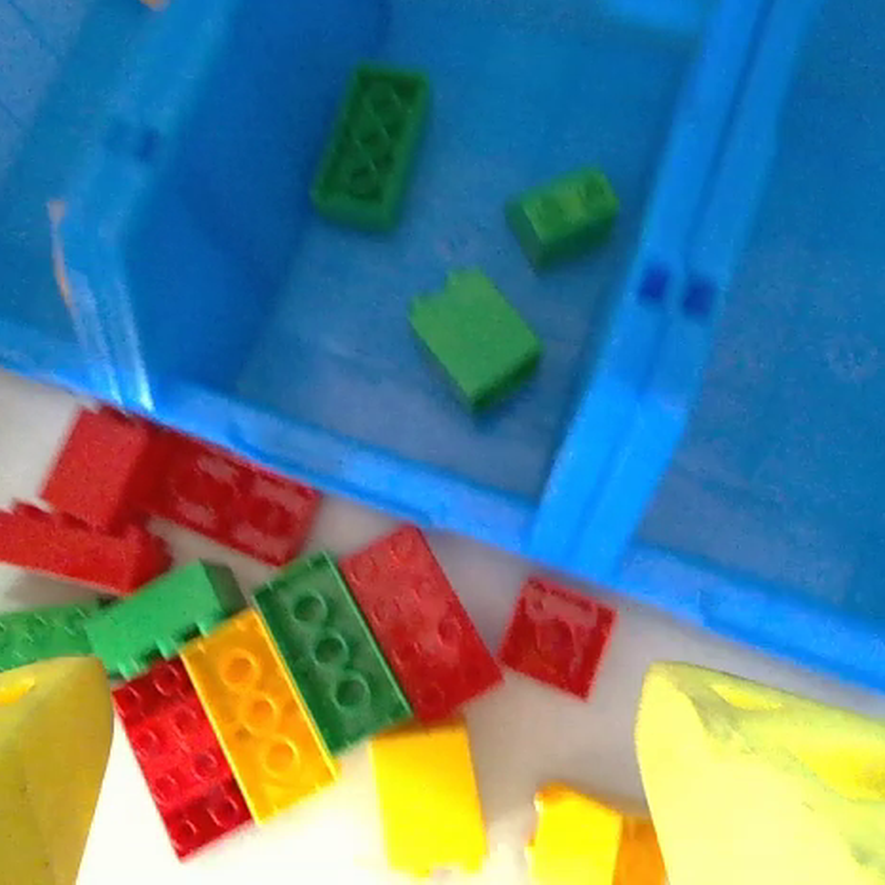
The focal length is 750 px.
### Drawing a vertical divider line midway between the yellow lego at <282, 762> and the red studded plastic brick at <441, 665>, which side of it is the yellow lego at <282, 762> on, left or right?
Left.

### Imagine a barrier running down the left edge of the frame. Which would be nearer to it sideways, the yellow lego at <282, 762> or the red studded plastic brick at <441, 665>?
The yellow lego.

